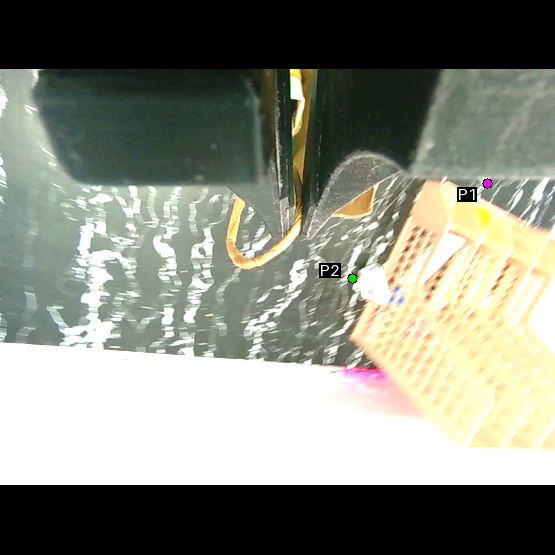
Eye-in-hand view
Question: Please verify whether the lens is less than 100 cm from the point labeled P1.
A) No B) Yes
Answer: B

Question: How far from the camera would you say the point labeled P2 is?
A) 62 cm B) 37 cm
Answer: A

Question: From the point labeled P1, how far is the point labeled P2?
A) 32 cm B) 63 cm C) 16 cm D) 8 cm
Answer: A

